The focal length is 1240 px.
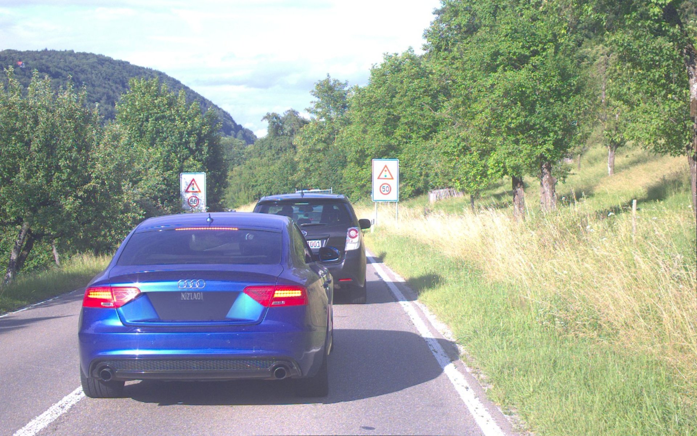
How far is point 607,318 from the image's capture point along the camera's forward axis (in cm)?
1165

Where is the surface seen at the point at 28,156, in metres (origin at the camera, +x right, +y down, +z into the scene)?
(-9.31, -1.66, 36.45)

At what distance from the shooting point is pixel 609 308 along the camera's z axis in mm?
12609

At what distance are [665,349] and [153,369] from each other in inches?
171

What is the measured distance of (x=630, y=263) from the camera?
14.3 metres

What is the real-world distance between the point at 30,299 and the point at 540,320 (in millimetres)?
10765

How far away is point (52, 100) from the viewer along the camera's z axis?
36.9 m

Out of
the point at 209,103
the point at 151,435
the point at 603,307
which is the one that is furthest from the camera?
the point at 209,103

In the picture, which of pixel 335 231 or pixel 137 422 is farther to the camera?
pixel 335 231

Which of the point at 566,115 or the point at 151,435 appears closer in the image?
the point at 151,435

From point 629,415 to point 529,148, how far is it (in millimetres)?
24673

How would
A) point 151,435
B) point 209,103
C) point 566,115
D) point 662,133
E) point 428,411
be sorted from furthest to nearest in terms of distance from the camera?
point 209,103 → point 566,115 → point 662,133 → point 428,411 → point 151,435

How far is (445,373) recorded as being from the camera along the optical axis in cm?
1084

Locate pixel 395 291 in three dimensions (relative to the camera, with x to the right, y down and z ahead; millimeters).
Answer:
(813, 1271, 20317)

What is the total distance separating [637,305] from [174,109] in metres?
57.2

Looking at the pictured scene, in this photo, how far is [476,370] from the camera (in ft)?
37.6

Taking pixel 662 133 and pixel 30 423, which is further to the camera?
pixel 662 133

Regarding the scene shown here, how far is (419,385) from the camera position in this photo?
1019 centimetres

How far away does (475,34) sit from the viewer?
127ft

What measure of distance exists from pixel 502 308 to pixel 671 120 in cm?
491

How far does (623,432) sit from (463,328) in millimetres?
6873

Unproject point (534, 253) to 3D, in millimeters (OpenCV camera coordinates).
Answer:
(2906, 601, 19137)

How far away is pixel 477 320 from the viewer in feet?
47.6
